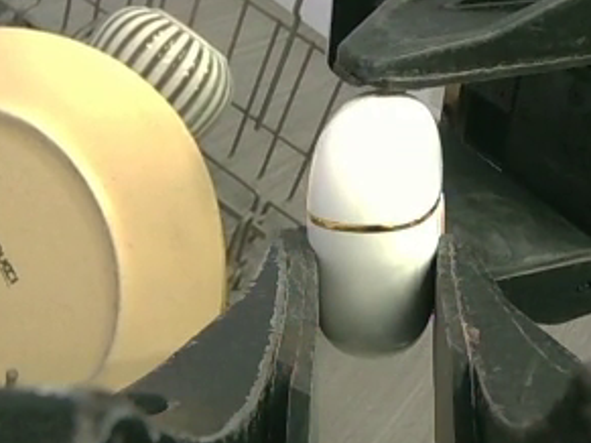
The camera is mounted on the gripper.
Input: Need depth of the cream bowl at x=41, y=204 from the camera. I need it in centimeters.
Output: About 33.6 centimeters.
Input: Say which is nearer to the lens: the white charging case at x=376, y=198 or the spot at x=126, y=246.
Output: The white charging case at x=376, y=198.
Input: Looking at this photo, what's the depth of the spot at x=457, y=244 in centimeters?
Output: About 13.5 centimeters.
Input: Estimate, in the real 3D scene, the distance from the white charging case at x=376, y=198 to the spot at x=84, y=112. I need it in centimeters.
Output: About 22.5 centimeters.
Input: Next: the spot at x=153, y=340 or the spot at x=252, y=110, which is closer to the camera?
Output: The spot at x=153, y=340.
